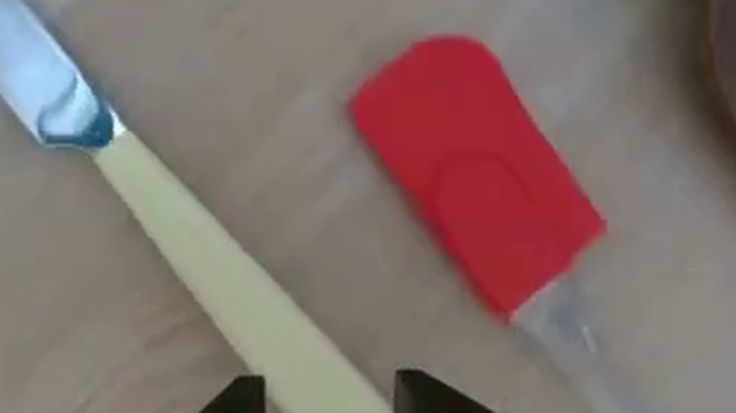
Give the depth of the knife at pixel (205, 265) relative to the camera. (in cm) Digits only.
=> 15.1
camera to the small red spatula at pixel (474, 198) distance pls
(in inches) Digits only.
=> 6.2
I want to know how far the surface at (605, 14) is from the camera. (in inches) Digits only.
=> 6.7
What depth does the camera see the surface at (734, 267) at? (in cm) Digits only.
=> 18.1
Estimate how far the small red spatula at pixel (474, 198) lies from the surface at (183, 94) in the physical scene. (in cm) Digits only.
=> 6.5
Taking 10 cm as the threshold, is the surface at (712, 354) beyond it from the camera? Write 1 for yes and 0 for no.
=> 1
